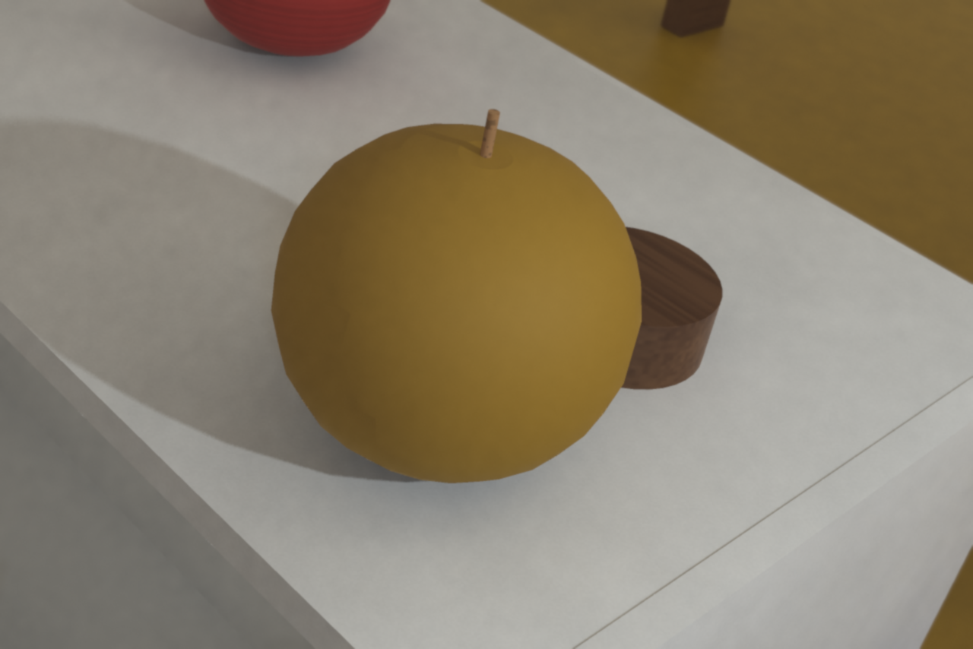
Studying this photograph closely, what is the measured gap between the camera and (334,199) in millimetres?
296

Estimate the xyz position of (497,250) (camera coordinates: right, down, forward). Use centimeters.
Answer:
(0.2, -1.5, 28.2)

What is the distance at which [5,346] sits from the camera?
0.55 m

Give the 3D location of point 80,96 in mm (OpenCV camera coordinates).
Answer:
(-126, -71, 443)

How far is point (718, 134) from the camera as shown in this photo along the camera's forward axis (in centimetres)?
269.9

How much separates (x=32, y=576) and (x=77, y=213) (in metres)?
0.16

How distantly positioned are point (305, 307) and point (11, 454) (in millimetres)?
285

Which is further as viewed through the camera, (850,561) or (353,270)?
(850,561)

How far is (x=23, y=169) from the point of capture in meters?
0.40

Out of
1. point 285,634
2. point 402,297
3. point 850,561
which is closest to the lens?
point 402,297

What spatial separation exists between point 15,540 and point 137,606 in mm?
53

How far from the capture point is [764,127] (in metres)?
2.76

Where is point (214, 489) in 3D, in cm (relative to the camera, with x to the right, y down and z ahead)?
(-6.0, 3.6, 31.3)

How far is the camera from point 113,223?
15.33 inches

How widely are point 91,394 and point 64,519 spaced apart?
0.647 ft

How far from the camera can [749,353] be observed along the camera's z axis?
391mm

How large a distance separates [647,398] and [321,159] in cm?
13.5

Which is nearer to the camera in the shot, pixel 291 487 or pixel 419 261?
pixel 419 261

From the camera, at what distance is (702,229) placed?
1.449 feet

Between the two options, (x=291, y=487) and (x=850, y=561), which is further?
(x=850, y=561)

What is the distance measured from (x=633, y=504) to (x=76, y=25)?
0.883 ft

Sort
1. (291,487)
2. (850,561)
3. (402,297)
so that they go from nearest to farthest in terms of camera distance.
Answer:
(402,297) < (291,487) < (850,561)

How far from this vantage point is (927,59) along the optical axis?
318.1 cm
